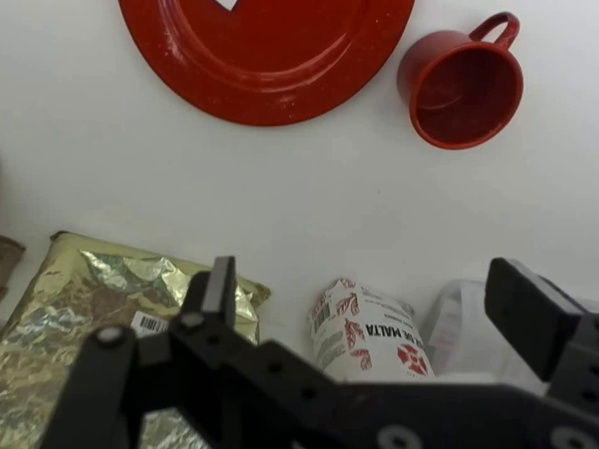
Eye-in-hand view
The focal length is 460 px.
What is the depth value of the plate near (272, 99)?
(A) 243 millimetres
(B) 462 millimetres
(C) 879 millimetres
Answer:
(B)
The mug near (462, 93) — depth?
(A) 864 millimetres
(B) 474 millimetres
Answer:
(B)
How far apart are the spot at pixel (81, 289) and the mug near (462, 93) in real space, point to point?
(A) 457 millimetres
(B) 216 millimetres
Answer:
(A)
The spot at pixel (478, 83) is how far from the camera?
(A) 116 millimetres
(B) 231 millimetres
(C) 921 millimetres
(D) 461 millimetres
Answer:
(D)
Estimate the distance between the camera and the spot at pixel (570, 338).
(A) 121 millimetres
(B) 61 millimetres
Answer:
(A)
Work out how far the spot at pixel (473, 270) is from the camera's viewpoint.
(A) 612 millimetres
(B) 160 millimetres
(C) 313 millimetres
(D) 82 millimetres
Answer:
(A)
